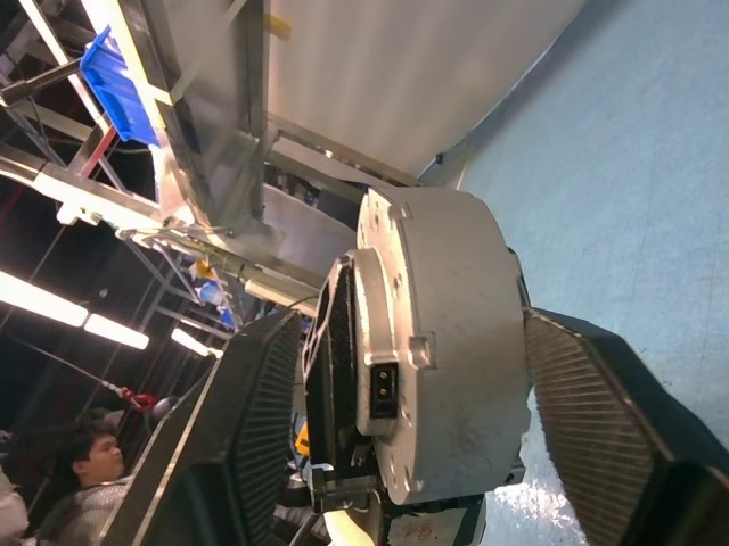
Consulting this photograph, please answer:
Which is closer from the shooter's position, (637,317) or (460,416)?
(460,416)

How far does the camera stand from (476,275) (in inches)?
3.90

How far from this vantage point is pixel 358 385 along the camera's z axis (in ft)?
0.368

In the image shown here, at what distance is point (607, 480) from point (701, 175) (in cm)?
30.1

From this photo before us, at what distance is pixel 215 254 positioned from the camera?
1039mm

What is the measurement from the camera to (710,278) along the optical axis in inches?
9.82

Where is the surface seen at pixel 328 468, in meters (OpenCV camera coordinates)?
(-0.008, 0.053, 0.120)

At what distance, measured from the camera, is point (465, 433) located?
0.308 feet

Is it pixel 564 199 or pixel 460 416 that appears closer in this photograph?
pixel 460 416

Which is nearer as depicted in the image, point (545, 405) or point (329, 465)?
point (545, 405)

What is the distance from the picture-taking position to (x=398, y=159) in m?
1.242

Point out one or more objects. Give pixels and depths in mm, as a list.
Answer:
- lid (343,352): 118 mm

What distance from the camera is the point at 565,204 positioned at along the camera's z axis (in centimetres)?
45.0

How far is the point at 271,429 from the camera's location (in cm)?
7.4

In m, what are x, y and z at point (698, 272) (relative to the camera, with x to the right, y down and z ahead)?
(0.199, 0.002, 0.259)

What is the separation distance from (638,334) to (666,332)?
0.021 m

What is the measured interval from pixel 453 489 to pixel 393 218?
0.062 meters

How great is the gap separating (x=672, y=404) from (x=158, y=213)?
1000 mm
